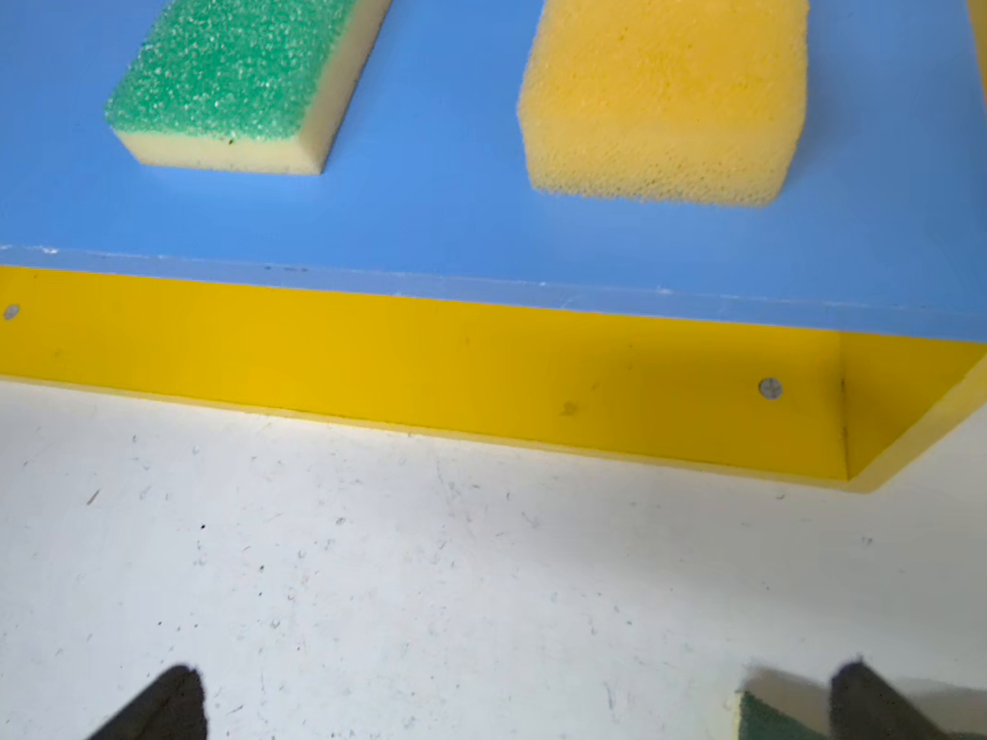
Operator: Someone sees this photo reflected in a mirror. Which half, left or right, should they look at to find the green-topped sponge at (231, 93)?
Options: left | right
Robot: right
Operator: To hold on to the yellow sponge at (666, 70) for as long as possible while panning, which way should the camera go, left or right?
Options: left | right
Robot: right
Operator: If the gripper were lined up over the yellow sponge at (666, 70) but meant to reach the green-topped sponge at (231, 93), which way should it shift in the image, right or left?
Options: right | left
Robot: left
